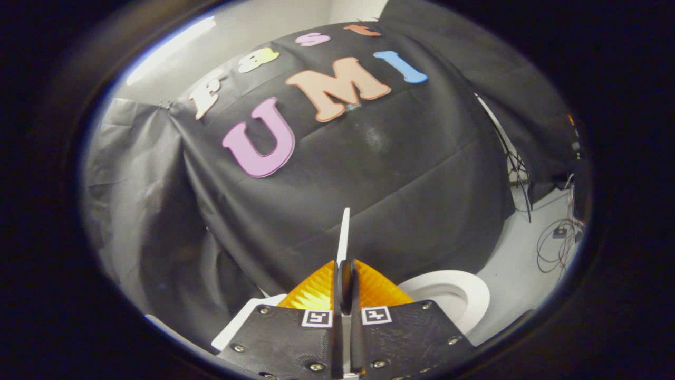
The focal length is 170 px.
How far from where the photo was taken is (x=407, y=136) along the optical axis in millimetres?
622

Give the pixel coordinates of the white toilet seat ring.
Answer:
[459, 295]

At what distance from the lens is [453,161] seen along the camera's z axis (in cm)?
62.3

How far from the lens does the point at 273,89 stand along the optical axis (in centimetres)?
59.5

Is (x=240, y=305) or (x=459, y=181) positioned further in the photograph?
(x=459, y=181)

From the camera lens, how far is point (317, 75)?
1.909 feet

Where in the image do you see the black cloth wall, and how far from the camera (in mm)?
(369, 174), 647 mm

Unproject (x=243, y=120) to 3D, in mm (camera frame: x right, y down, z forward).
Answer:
(-443, -401, 622)

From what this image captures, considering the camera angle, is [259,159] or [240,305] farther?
[259,159]

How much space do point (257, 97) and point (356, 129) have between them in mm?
500

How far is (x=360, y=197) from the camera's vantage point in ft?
2.159

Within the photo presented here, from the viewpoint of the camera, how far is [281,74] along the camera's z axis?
0.583 meters

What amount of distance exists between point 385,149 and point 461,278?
1.890ft

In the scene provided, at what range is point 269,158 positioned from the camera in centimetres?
64.9

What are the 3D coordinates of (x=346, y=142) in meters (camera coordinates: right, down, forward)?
(0.019, -0.238, 0.633)

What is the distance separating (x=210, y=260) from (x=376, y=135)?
0.820 metres

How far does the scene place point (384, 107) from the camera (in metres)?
0.608

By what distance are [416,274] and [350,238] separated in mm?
387
